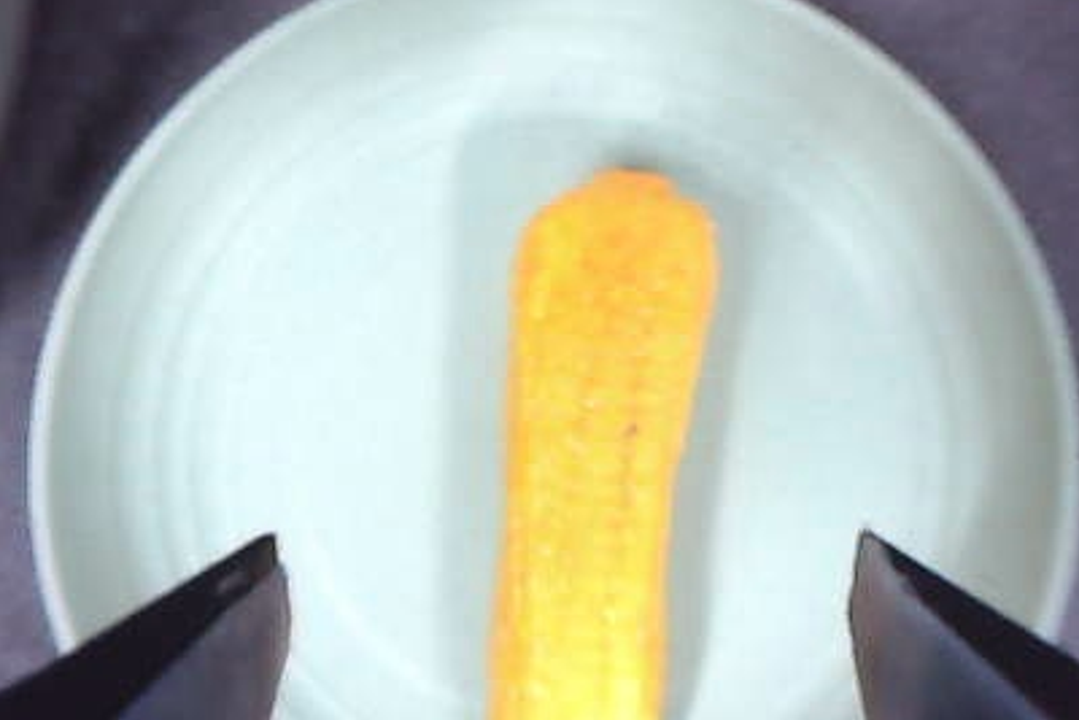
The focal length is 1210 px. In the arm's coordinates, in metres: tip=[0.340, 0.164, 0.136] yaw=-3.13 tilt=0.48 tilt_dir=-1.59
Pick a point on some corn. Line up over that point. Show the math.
Corn: at (602, 500)
Going straight down, the gripper lands at: (557, 525)
Error right in the image ≈ 0.007 m
Error up in the image ≈ 0.004 m
Image right, in the arm's axes = (cos(yaw), sin(yaw)) = (cos(-3.13), sin(-3.13)) = (-1.000, -0.012)
Image up, in the arm's axes = (-sin(yaw), cos(yaw)) = (0.012, -1.000)
Move = error right × image right + error up × image up = 0.007 × (-1.000, -0.012) + 0.004 × (0.012, -1.000) = (-0.007, -0.004) m
Goal = tip + move = (0.340, 0.164) + (-0.007, -0.004) = (0.333, 0.160) m
Length of the move = √((-0.007)² + (-0.004)²) = 0.008 m
Lined up to begin with (within 0.02 m)? 0.008 < 0.02, so yes
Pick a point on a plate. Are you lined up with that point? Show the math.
Plate: at (230, 338)
Going straight down, the gripper lands at: (557, 525)
Error right in the image ≈ -0.069 m
Error up in the image ≈ 0.036 m
Image right, in the arm's axes = (cos(yaw), sin(yaw)) = (cos(-3.13), sin(-3.13)) = (-1.000, -0.012)
Image up, in the arm's axes = (-sin(yaw), cos(yaw)) = (0.012, -1.000)
Move = error right × image right + error up × image up = -0.069 × (-1.000, -0.012) + 0.036 × (0.012, -1.000) = (0.069, -0.035) m
Goal = tip + move = (0.340, 0.164) + (0.069, -0.035) = (0.409, 0.129) m
Length of the move = √(0.069² + (-0.035)²) = 0.077 m
Lined up (within 0.02 m)? 0.077 ≥ 0.02, so no
